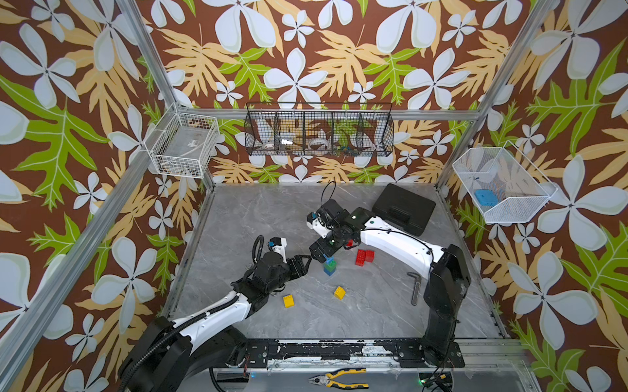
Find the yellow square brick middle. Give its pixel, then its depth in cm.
(340, 292), 86.6 cm
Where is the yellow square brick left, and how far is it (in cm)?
(288, 300), 84.7 cm
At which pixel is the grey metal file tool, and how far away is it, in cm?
(417, 283), 90.1 cm
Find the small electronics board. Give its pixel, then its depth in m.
(431, 379), 0.750 m
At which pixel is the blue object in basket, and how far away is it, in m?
(486, 197), 0.823 m
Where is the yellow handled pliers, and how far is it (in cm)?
(325, 380), 70.4 cm
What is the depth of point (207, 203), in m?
1.212
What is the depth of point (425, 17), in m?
0.720
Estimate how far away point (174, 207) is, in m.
0.956
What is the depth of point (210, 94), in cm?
90.2
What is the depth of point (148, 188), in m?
0.793
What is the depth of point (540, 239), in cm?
70.3
